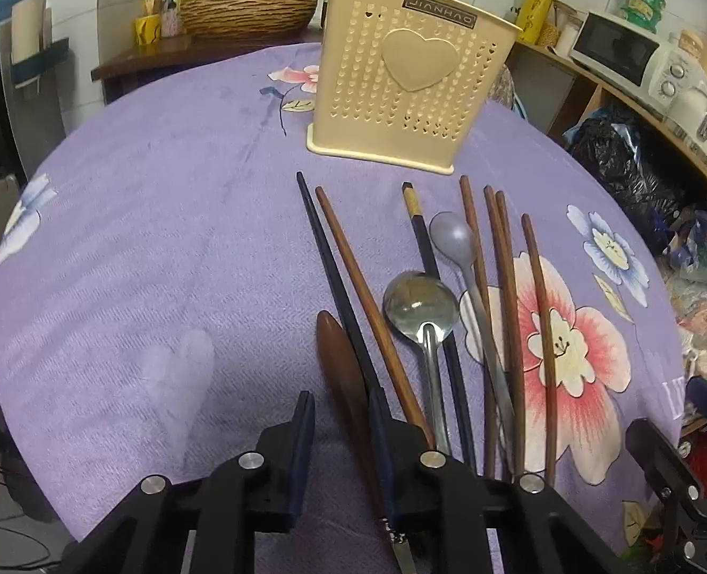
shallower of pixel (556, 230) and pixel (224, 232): Pixel (224, 232)
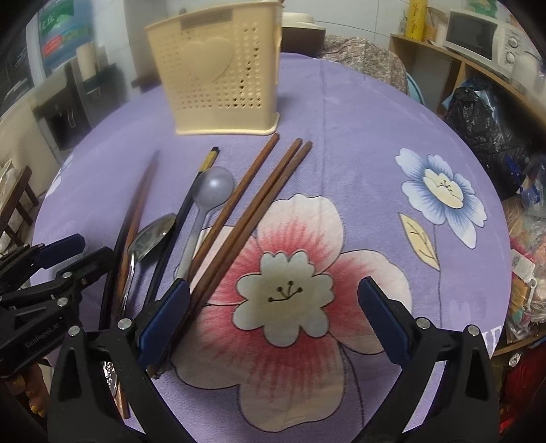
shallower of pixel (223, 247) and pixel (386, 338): Pixel (386, 338)
